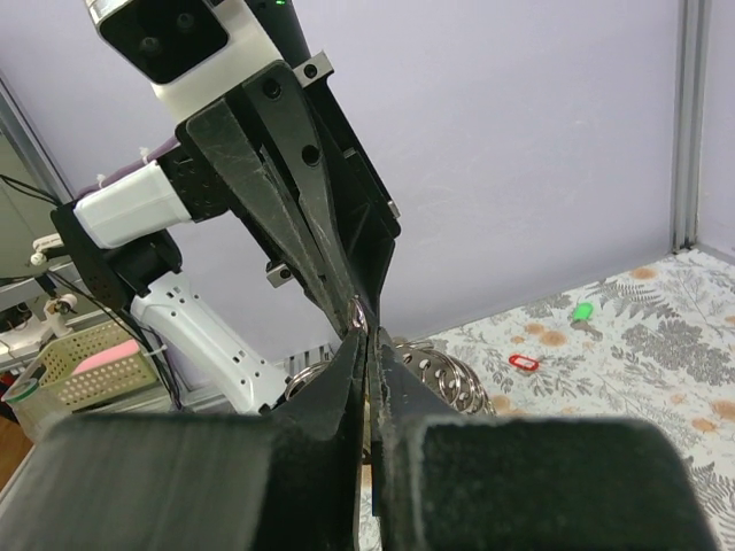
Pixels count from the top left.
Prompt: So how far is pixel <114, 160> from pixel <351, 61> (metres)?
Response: Roughly 0.385 m in a straight line.

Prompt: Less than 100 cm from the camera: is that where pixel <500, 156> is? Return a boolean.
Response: true

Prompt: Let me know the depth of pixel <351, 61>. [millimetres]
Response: Its depth is about 667 mm.

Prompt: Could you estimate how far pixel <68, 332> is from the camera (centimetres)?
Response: Around 123.8 cm.

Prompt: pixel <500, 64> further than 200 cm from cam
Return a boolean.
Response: false

